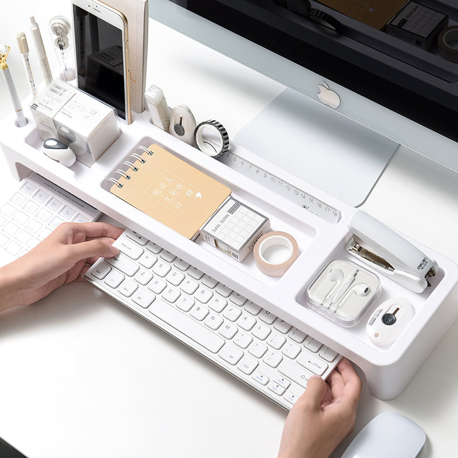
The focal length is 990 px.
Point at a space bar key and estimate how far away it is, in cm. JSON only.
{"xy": [186, 326], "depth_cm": 106.5}
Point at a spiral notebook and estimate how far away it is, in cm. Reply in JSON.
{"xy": [169, 190], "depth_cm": 110.2}
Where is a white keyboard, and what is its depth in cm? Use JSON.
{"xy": [213, 319], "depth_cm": 106.9}
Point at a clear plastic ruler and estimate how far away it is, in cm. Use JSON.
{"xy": [281, 186], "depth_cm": 111.1}
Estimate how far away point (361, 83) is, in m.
1.059
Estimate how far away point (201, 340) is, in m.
1.057
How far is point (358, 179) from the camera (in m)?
1.169
